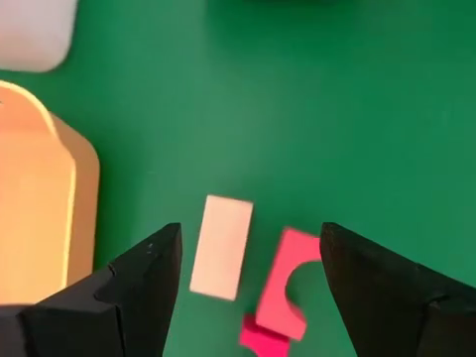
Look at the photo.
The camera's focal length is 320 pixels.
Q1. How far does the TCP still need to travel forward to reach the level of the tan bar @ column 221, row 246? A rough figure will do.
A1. Approximately 9 cm.

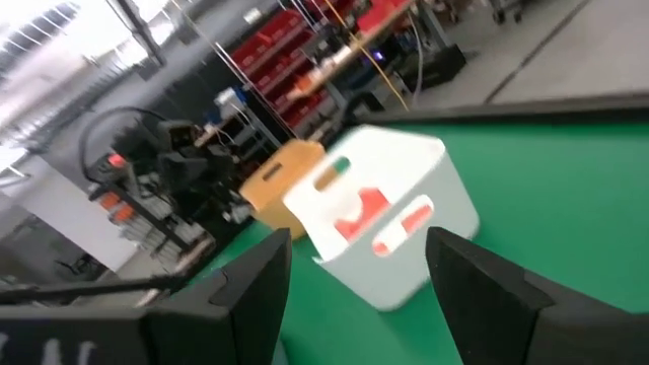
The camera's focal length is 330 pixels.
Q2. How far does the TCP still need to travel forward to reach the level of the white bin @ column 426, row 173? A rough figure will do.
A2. Approximately 13 cm.

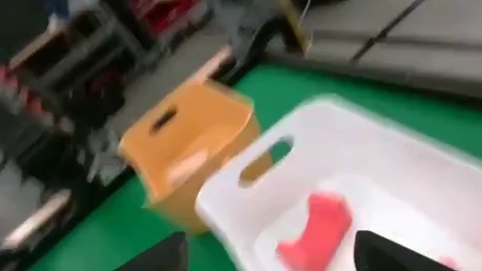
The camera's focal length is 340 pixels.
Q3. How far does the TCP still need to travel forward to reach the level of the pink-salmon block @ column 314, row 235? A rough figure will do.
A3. Approximately 14 cm.

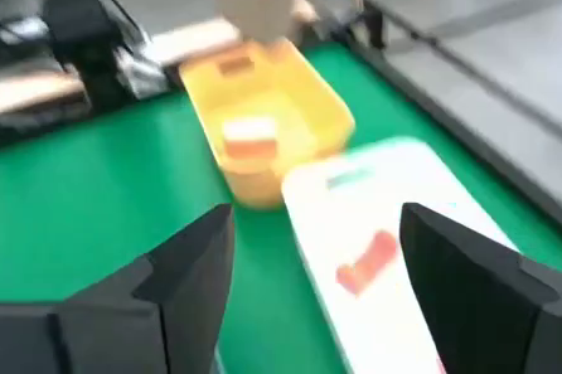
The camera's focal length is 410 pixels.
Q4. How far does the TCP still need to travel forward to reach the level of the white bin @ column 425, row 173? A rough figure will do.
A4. Approximately 23 cm.

